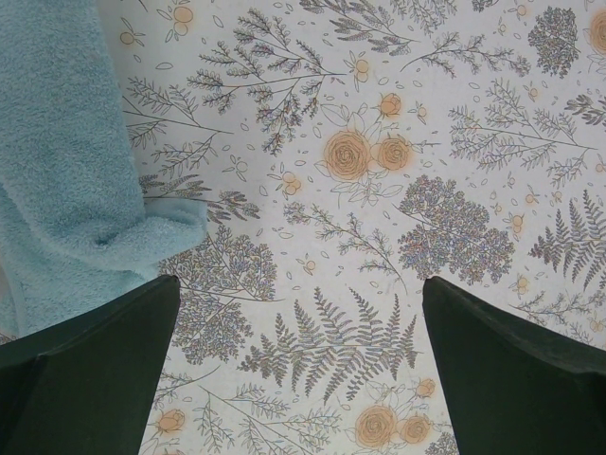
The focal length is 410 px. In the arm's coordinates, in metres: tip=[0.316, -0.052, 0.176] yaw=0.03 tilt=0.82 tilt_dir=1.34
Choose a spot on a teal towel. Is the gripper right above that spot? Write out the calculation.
Teal towel: pixel (17, 59)
Spot straight below the gripper: (244, 239)
Gap right in the picture ~ -0.120 m
Gap up in the picture ~ 0.100 m
Picture right, in the arm's axes = (cos(yaw), sin(yaw)) = (cos(0.03), sin(0.03)) = (1.000, 0.030)
Picture up, in the arm's axes = (-sin(yaw), cos(yaw)) = (-0.030, 1.000)
Move = gap right * picture right + gap up * picture up = -0.120 * (1.000, 0.030) + 0.100 * (-0.030, 1.000) = (-0.123, 0.096) m
Goal = tip + move = (0.316, -0.052) + (-0.123, 0.096) = (0.193, 0.044) m
Length of the move = sqrt((-0.123)**2 + 0.096**2) = 0.156 m
Lined up (within 0.02 m)? 0.156 >= 0.02, so no
